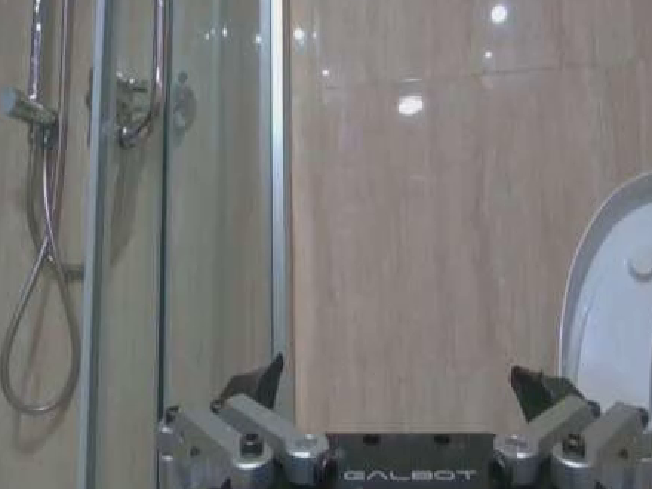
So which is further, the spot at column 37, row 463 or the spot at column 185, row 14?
The spot at column 37, row 463

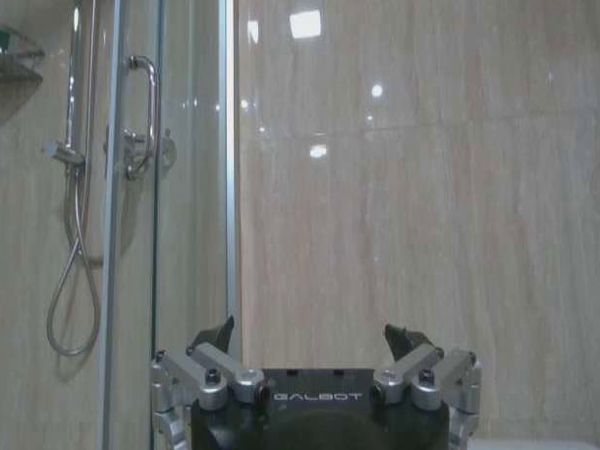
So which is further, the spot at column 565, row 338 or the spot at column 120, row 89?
The spot at column 565, row 338

